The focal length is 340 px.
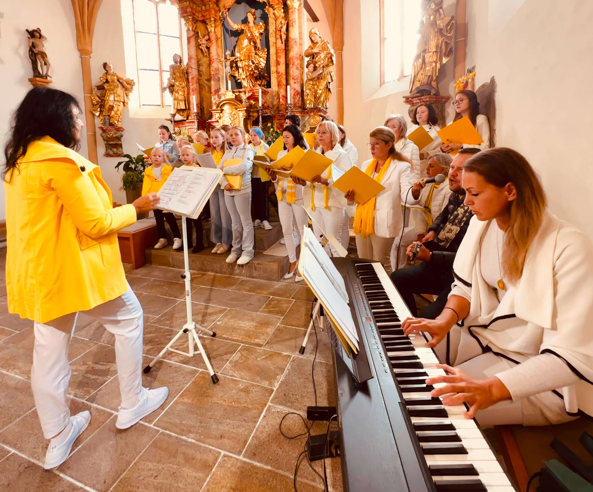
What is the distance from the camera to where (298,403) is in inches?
80.2

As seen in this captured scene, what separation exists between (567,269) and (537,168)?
4.65 feet

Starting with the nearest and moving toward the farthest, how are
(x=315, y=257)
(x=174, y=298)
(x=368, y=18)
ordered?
(x=315, y=257) → (x=174, y=298) → (x=368, y=18)

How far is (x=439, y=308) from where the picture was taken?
2062mm

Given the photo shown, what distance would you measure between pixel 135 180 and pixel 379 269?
222 inches

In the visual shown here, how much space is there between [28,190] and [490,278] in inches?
77.1

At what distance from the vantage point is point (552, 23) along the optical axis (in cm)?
203

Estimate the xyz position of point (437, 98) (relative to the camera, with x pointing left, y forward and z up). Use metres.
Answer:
(-2.16, 5.25, 2.26)

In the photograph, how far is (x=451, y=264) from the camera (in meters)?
2.26

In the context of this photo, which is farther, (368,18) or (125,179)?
(368,18)

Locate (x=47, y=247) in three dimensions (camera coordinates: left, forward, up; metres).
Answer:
(1.07, 1.48, 0.00)

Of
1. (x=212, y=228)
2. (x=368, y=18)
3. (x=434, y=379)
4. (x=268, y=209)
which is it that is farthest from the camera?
(x=368, y=18)

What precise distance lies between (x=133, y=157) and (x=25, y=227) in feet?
28.4

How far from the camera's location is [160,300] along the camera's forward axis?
3.68 meters

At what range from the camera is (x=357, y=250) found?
12.9ft

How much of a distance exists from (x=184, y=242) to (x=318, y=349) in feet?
4.17

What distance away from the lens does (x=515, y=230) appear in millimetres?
1210

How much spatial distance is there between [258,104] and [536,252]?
7436 millimetres

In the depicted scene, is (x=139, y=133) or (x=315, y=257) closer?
(x=315, y=257)

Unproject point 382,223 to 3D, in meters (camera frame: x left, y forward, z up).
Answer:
(-0.74, 2.93, 0.20)

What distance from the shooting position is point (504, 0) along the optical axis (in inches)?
130

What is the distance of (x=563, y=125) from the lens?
186cm
